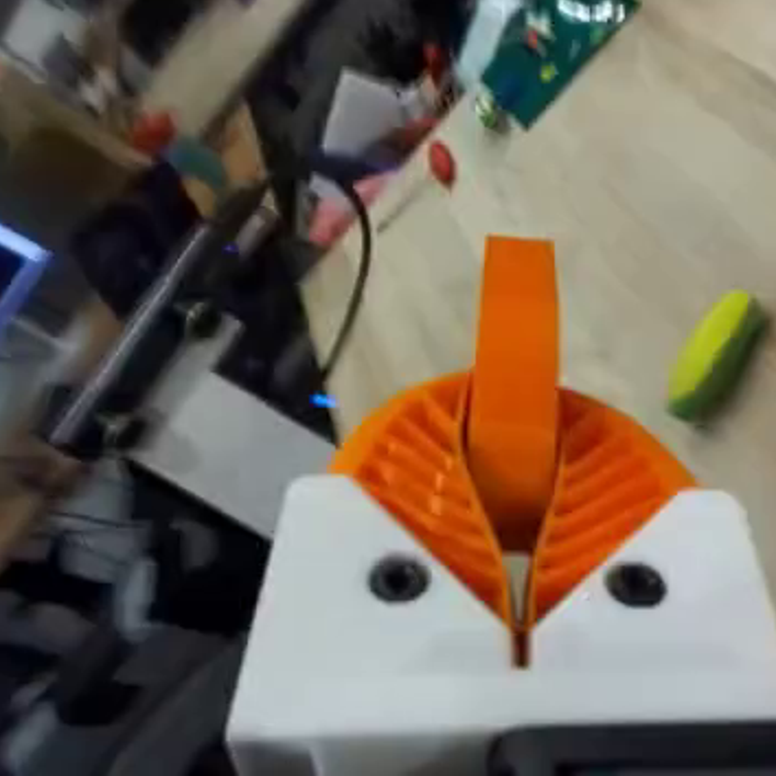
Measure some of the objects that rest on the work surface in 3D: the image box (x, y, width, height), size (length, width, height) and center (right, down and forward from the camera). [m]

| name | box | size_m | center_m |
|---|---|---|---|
| green and yellow object | [666, 292, 101, 129] | [0.084, 0.023, 0.037] | [0.204, -0.016, 0.478] |

